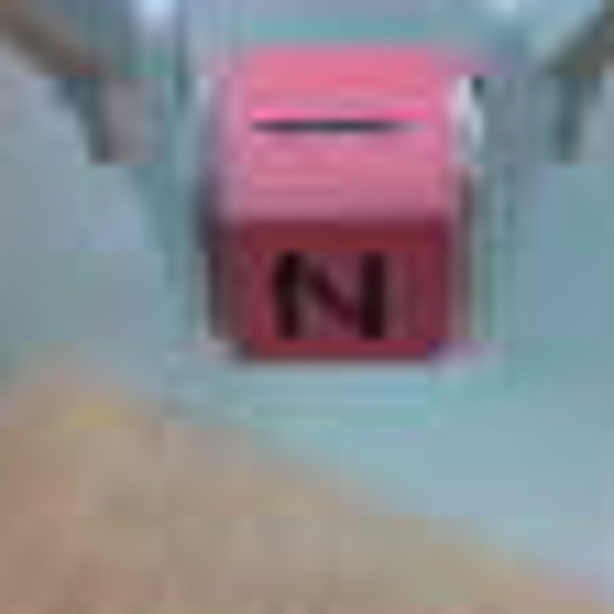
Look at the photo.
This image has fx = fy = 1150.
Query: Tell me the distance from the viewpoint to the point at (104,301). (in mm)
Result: about 407 mm
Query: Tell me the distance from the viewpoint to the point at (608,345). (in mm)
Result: about 350 mm
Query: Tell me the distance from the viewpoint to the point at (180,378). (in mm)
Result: about 405 mm
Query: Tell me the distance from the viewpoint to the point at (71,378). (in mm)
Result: about 415 mm
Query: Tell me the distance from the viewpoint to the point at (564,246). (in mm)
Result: about 343 mm
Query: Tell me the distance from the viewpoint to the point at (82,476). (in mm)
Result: about 382 mm
